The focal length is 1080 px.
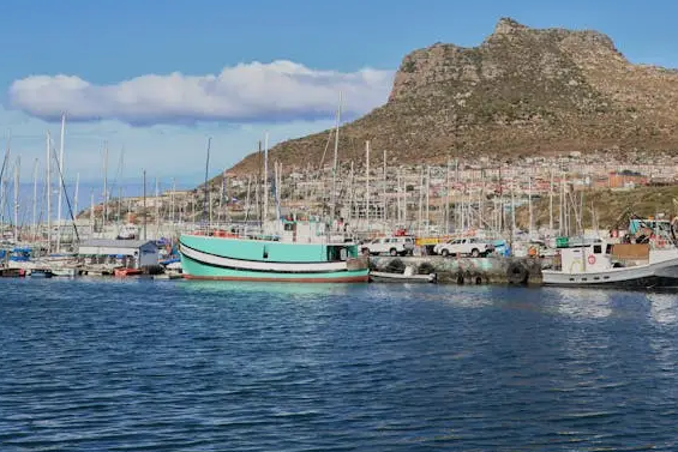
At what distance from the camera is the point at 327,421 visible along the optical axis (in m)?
27.1

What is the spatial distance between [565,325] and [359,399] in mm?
22321

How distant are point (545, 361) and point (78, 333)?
2147 cm

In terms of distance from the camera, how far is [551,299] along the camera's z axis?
217ft

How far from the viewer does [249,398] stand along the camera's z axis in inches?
1206

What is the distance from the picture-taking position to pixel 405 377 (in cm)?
3432

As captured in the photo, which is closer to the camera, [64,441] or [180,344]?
[64,441]

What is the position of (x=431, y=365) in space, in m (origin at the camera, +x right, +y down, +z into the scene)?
(3.16, 4.74, 37.05)

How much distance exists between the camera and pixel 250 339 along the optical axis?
151 ft

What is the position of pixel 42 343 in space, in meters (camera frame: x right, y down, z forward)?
(-11.82, 4.68, 44.40)

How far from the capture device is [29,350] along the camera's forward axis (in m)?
41.9

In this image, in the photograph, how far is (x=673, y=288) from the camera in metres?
71.8

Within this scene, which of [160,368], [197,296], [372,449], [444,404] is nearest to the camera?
[372,449]

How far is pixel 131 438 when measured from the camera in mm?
25009

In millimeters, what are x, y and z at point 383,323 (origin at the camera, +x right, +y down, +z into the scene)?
(2163, 4694, 52655)

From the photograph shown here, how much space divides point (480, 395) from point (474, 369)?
5.10 meters

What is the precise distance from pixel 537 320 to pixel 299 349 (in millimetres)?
15409

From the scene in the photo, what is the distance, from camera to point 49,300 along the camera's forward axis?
226ft

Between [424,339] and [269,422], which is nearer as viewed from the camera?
[269,422]

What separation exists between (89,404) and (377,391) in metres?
8.00

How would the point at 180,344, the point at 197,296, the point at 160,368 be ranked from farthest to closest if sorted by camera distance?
the point at 197,296 → the point at 180,344 → the point at 160,368

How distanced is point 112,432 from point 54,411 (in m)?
3.44

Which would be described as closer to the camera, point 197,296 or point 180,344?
point 180,344
